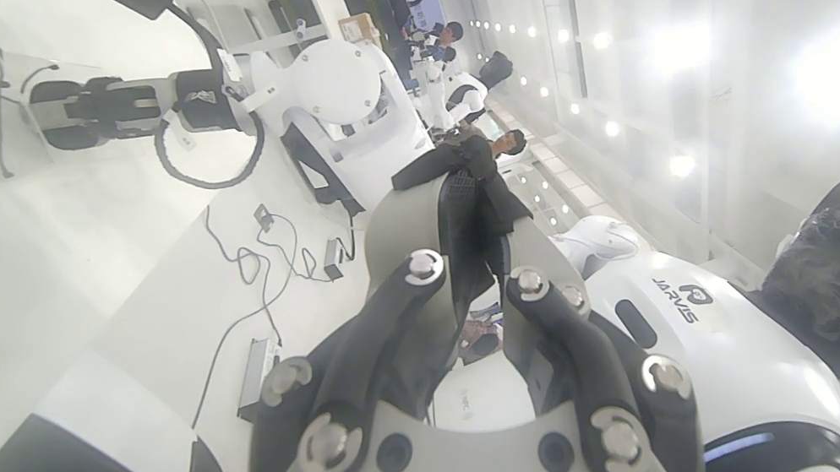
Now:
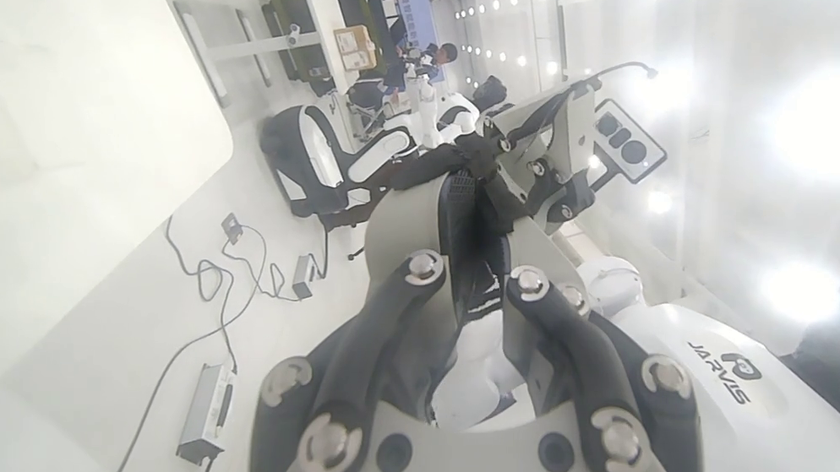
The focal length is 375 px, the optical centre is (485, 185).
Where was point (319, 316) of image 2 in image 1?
[350, 295]
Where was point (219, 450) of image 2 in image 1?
hidden
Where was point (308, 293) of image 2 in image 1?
[339, 274]
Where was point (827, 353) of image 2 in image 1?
[786, 283]
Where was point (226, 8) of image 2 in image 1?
[234, 9]
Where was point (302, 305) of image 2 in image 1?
[335, 285]
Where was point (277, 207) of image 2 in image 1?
[302, 196]
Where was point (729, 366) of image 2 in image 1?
[685, 294]
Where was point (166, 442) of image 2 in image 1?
[228, 405]
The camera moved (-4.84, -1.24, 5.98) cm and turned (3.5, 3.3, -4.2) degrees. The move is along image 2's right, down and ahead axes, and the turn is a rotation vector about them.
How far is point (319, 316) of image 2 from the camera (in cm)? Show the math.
Match in image 1: (350, 295)
Lens distortion: small
Corrected for the turn = (350, 295) rotated by (-3.5, -3.3, 4.2) degrees = (313, 312)
Disparity in x = 313 - 319 = -6 px, too small to triangulate
Depth by eye ≈ 238.2 cm
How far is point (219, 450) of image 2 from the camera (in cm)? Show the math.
Match in image 1: hidden, so can't triangulate
Depth by eye ≈ 126.0 cm
